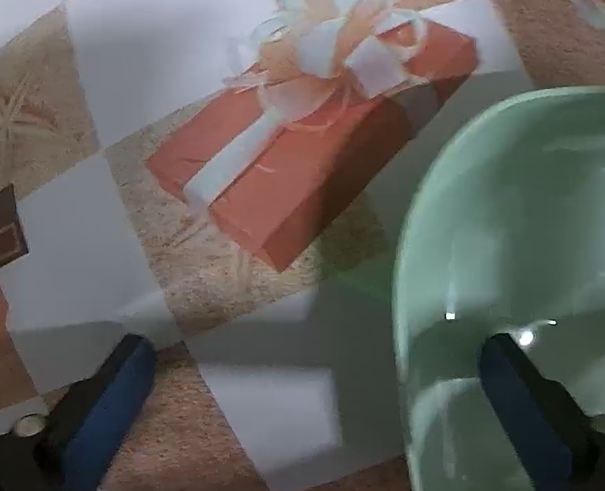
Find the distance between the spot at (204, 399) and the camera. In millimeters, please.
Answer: It's 127 millimeters away.
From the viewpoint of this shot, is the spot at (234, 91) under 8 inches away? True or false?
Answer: True.
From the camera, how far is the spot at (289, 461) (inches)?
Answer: Roughly 5.0 inches from the viewpoint.
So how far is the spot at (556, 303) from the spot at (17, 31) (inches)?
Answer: Around 8.7 inches.
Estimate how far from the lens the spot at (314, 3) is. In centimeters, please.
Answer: Around 11.5 centimeters.
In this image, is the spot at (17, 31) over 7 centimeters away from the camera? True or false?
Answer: True.
